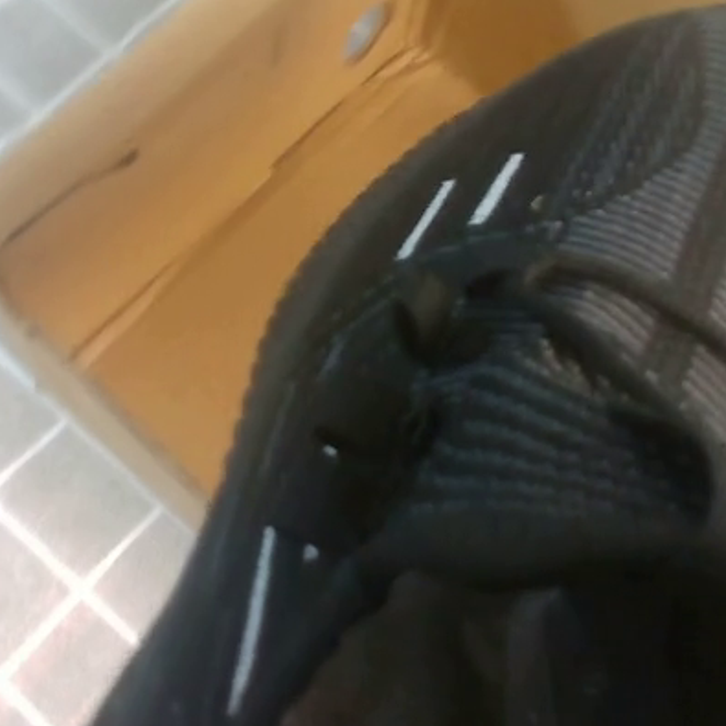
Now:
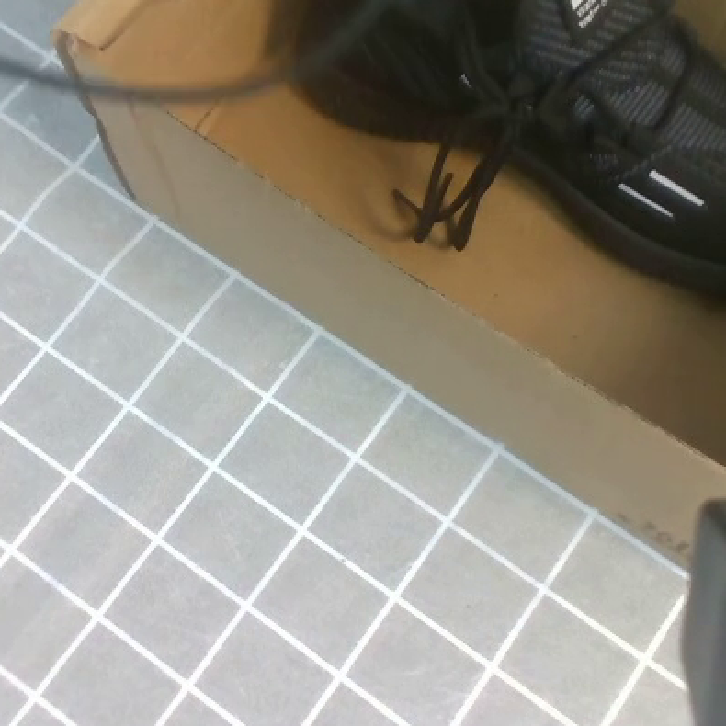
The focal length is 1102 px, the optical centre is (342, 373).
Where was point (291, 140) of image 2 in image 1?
[256, 329]
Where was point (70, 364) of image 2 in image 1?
out of view
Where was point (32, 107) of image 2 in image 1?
out of view
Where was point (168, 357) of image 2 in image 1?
[58, 607]
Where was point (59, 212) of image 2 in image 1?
out of view
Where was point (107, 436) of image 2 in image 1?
out of view
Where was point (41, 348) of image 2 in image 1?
out of view
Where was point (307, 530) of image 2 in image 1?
out of view
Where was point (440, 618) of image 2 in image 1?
out of view
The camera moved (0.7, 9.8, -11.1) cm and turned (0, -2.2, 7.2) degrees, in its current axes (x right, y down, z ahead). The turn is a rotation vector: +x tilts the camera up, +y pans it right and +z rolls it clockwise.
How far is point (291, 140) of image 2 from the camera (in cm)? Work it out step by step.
In image 1: (256, 329)
Lens distortion: small
Without the rotation = (256, 329) rotated by (0, 2.2, -7.2) degrees = (294, 338)
Parallax in y = 338 - 140 = 198 px
Pixels from centre = 338 - 373 = -35 px
Depth = (focal length × move down - pixels from centre × move ahead) / parallax = (1102 × 9.8 - (-35) × (-11.1)) / 198 = (10799.6 - 388.5) / 198 = 10411.1 / 198 = 52.6 cm
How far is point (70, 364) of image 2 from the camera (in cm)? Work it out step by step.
In image 1: out of view, so can't triangulate
Depth ≈ 49.6 cm
